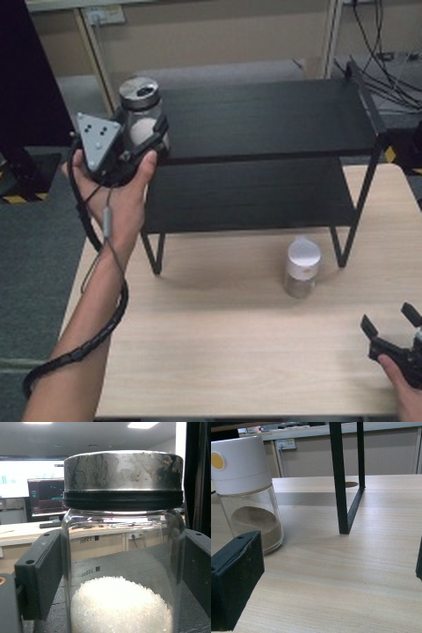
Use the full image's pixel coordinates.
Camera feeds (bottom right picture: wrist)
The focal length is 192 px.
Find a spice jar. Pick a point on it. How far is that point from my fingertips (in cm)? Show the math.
Where the fingertips would meet: pixel (336, 538), depth ≈ 11.2 cm
Spice jar: pixel (243, 491), depth ≈ 23.8 cm
Ahead = object depth - fingertip depth = 23.8 - 11.2 = 12.6 cm
Right of the fingertips ≈ -10.7 cm
Down from the fingertips ≈ -5.1 cm
Straight-line distance = sqrt(ahead^2 + right^2 + down^2) = sqrt(12.6^2 + (-10.7)^2 + (-5.1)^2) = 17.3 cm
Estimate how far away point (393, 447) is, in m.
1.402
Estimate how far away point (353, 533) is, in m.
0.318
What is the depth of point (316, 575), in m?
0.236
